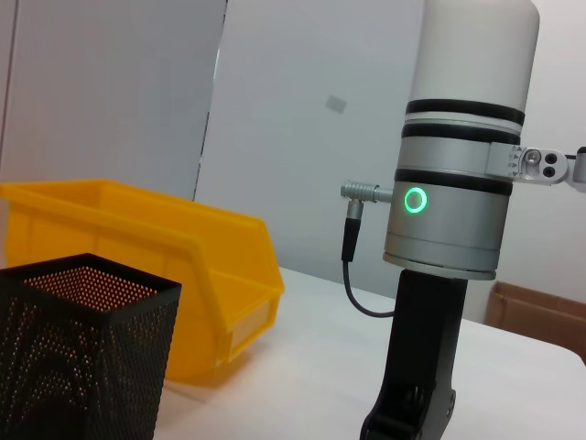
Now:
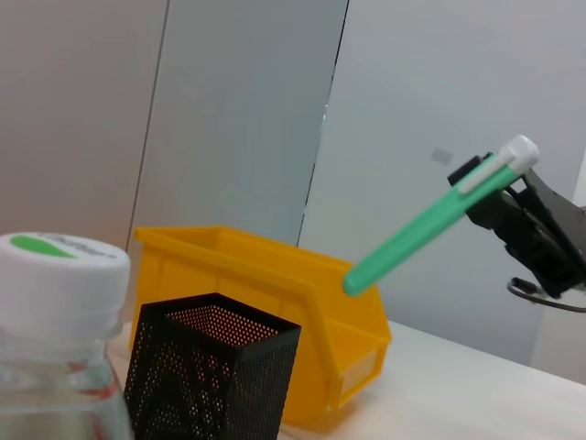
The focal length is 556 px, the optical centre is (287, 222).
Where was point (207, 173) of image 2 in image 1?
[85, 122]
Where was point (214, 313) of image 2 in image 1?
[87, 274]
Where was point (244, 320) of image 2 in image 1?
[120, 281]
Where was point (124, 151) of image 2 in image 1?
out of view
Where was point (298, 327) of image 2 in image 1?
[178, 285]
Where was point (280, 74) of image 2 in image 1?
[164, 13]
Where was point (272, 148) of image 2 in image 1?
[159, 94]
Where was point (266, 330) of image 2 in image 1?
[145, 290]
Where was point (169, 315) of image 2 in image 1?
[32, 280]
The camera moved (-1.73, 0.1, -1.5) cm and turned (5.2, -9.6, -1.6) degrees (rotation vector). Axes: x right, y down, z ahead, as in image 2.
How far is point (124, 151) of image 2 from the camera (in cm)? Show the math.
In image 1: out of view, so can't triangulate
Estimated depth: about 55.5 cm
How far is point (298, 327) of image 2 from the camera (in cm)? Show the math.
In image 1: (178, 285)
Lens distortion: small
Corrected for the turn = (178, 285) rotated by (-5.2, 9.6, 1.6) degrees = (269, 333)
Parallax in x = 269 - 298 = -29 px
Pixels from centre = 269 - 287 = -18 px
Depth = (focal length * move right - pixels from centre * move ahead) / parallax = (556 * (-1.73) - (-18) * (-1.5)) / (-29) = (-961.88 - 27) / (-29) = -988.88 / (-29) = 34.1 cm
